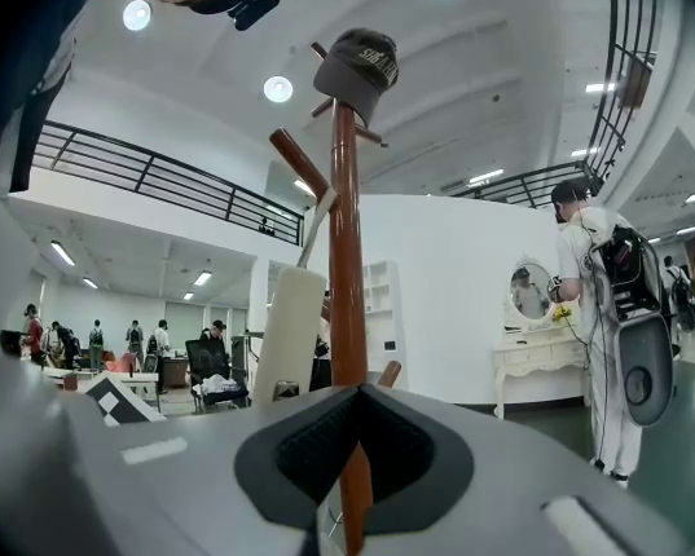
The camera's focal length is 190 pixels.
please estimate depth for the spot at pixel column 475, row 373
Round it.
Approx. 1.7 m
Quick check: how far is the spot at pixel column 311, row 413 from the spot at pixel column 475, row 373? Round it.
Approx. 2.3 m
What's the straight distance from the spot at pixel column 448, row 361 over to the spot at pixel column 482, row 213? Round it.
Approx. 1.8 m
In this picture, how far from the camera is the spot at pixel column 241, row 234? Round it.
Approx. 3.2 m
the depth at the spot at pixel column 448, row 361? Round it.
Approx. 1.9 m
How far is the spot at pixel column 449, row 242 from me, looking through this camera? Round it.
Approx. 2.2 m
Depth estimate for the spot at pixel column 463, row 232, please. Round it.
Approx. 2.1 m
Less than 4 m from the camera: is that where the spot at pixel column 482, row 213 is? Return a boolean.
True
